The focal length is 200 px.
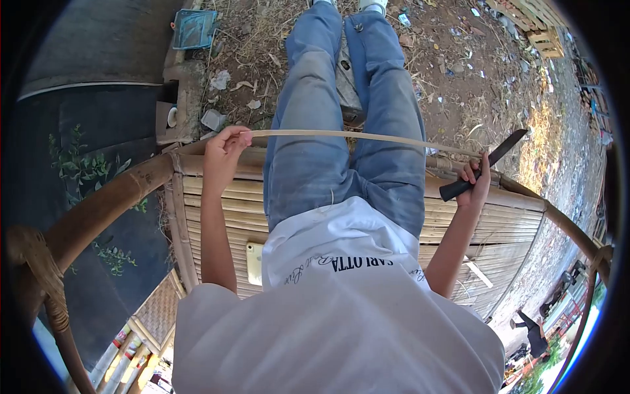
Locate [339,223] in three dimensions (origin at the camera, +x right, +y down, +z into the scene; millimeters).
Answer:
(43, 46, 313)

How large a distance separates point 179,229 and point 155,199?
0.808 metres

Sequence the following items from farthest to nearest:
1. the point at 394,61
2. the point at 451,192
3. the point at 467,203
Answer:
the point at 394,61 → the point at 451,192 → the point at 467,203

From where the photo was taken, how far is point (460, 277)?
0.551m

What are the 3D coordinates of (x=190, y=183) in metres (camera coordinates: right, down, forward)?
(-0.329, -0.030, 0.475)

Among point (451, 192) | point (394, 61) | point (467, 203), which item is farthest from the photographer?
point (394, 61)

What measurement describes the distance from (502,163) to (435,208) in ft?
4.132

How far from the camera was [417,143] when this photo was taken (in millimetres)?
360

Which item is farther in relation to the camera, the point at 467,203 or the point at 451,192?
the point at 451,192

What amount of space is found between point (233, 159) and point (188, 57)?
125.0 centimetres

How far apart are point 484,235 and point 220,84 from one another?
145.8 cm

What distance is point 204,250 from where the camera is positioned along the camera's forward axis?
323 millimetres

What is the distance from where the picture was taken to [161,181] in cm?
38.3

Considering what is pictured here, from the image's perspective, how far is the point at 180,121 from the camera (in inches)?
37.31

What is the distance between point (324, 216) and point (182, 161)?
1.321 feet

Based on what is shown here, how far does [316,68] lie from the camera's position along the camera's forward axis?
352 millimetres

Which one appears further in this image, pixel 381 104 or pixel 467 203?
pixel 381 104

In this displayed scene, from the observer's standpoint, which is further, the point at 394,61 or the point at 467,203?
the point at 394,61

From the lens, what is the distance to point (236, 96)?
39.09 inches

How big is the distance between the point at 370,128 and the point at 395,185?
131 mm

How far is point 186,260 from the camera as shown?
0.538m

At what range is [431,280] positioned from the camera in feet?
1.083

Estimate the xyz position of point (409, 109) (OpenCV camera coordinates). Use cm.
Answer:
(20.3, -17.7, 36.0)
